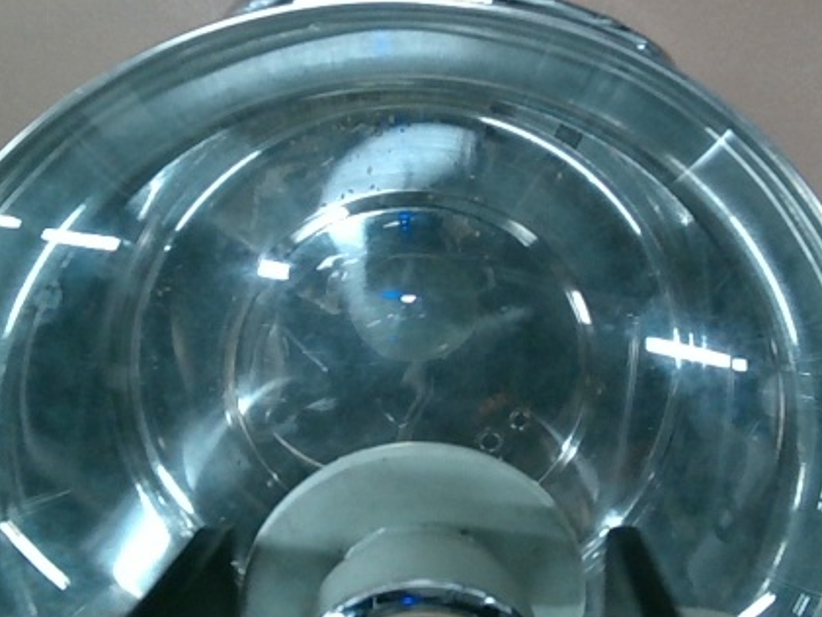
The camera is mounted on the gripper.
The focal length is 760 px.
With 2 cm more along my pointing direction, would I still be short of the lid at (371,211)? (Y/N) Y
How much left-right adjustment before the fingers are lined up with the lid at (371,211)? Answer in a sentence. The lateral shift required before the jaws line up with the lid at (371,211) is 0.014 m left.
